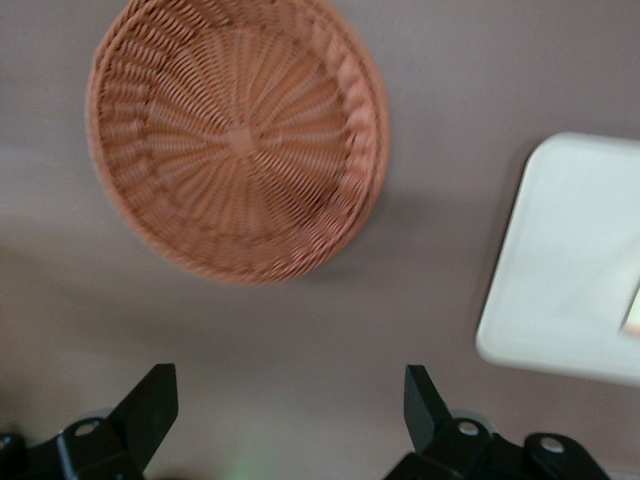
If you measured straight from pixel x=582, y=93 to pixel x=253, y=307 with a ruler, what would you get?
16.7 inches
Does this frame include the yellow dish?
no
